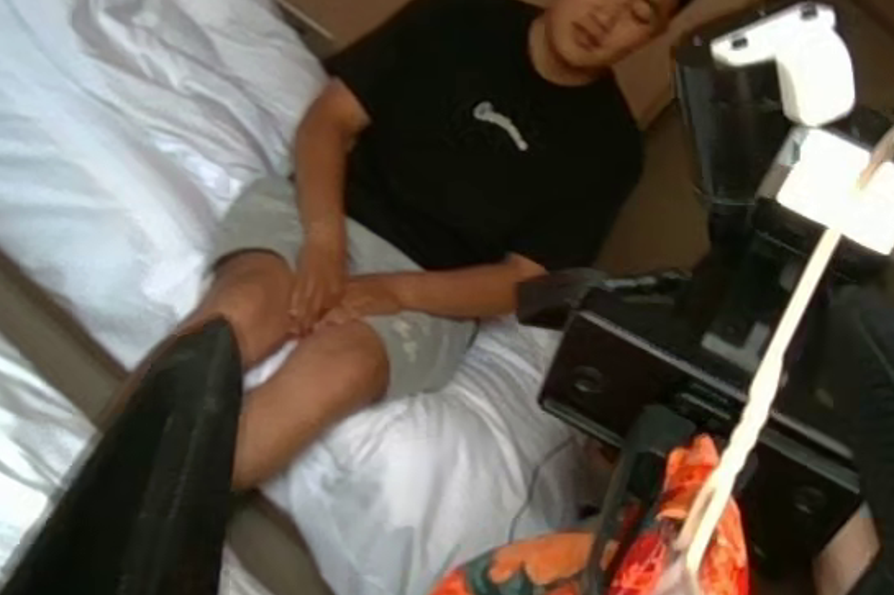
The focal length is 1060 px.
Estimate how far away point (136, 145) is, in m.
1.582
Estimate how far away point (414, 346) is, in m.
1.528
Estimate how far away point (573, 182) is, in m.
1.762
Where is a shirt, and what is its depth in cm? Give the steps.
Location: (494, 163)
Opposite edges: (366, 128), (637, 128)
Size in the image = 637 - 366 = 271 px
Physical size ≈ 46.2 cm
Distance = focal length × physical size / size in the image = 1060 × 46.2 / 271 = 180.7 cm
